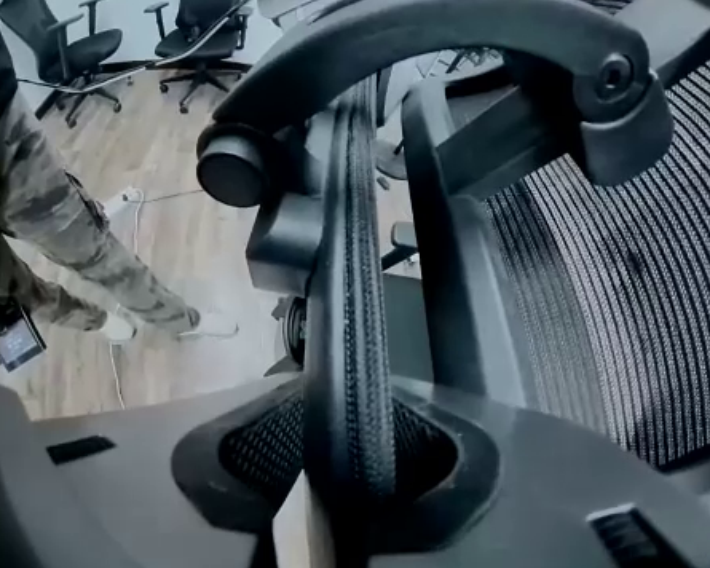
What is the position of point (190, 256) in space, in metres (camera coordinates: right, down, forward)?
(-0.744, -0.111, 0.950)

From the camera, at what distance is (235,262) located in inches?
40.39

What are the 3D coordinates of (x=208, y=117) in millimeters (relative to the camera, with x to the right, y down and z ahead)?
(-975, -1091, 1204)

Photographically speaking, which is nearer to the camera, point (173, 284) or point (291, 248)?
point (291, 248)

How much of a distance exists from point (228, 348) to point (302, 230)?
100.0 centimetres

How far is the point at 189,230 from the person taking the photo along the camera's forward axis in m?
0.976

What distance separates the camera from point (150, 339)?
0.792 metres

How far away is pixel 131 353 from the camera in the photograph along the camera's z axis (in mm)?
740

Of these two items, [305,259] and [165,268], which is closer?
[305,259]

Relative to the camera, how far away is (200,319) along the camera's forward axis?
87.0 centimetres

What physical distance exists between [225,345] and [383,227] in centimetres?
107.1

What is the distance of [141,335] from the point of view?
77.7cm

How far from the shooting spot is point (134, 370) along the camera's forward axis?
0.725 metres

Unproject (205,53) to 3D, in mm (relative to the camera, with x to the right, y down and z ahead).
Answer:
(-857, -1307, 860)

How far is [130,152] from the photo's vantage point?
0.938 m

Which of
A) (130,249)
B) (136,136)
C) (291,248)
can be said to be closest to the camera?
(291,248)

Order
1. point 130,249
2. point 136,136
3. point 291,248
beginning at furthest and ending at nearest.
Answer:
point 136,136 → point 130,249 → point 291,248

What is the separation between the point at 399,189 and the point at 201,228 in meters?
1.287

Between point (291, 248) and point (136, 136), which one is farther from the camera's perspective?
point (136, 136)

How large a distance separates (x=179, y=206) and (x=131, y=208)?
0.256 metres

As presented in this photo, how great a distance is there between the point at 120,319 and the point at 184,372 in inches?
13.27

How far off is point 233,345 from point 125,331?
450 mm

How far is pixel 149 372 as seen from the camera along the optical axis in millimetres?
751
